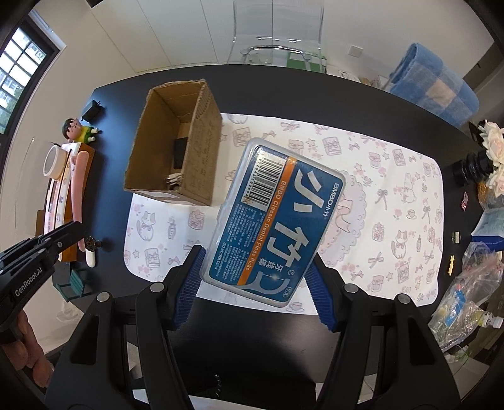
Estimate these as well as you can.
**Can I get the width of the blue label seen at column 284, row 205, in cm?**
The estimated width of the blue label seen at column 284, row 205 is 4.8 cm.

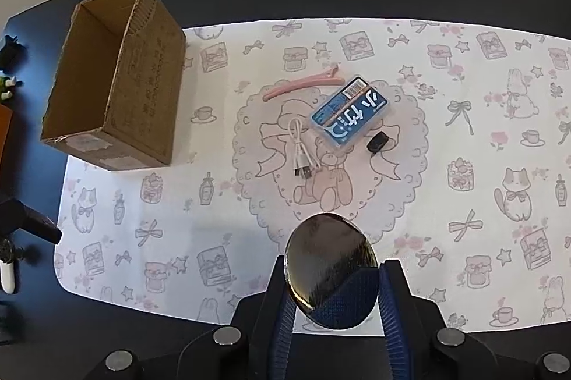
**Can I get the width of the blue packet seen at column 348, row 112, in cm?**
The estimated width of the blue packet seen at column 348, row 112 is 5.0 cm.

